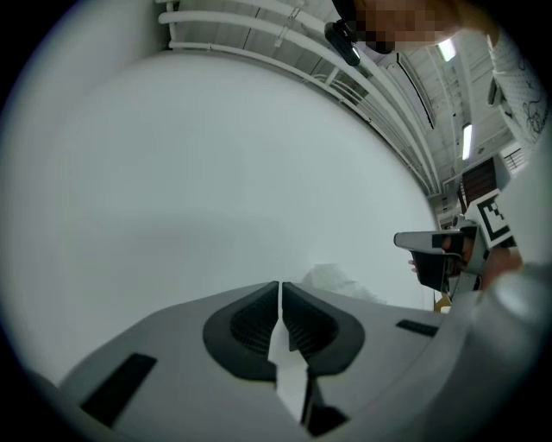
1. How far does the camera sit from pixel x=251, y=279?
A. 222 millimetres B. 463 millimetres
A.
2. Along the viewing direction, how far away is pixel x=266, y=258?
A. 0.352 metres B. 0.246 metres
B.
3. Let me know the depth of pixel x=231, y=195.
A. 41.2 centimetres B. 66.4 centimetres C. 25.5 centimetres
C.
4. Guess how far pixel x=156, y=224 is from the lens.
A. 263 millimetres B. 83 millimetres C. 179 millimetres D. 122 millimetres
C.
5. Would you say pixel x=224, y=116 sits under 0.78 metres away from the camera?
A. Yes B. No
A.
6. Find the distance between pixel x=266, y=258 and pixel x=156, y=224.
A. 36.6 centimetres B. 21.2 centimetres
B.
